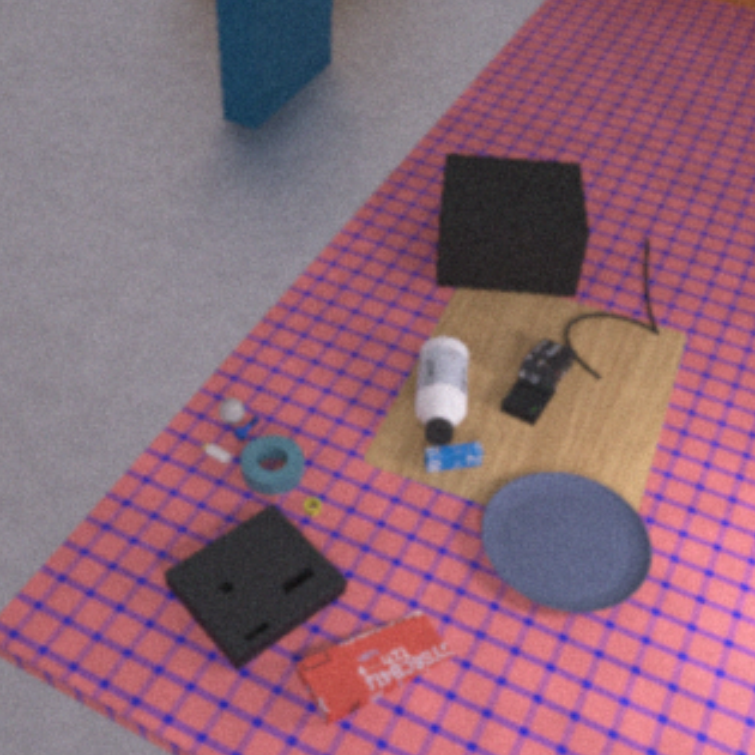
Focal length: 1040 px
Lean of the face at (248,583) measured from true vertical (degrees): 90°
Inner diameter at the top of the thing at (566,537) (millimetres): 161 mm
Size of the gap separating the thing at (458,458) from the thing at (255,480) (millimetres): 125 mm
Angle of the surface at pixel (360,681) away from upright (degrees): 81°
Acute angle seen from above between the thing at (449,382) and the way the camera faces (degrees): 3°
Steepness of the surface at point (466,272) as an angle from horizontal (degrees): 90°
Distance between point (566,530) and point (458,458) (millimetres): 128 mm
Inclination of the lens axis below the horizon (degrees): 45°
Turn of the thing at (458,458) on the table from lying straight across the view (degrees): 11°
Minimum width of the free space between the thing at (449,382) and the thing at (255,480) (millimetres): 126 mm
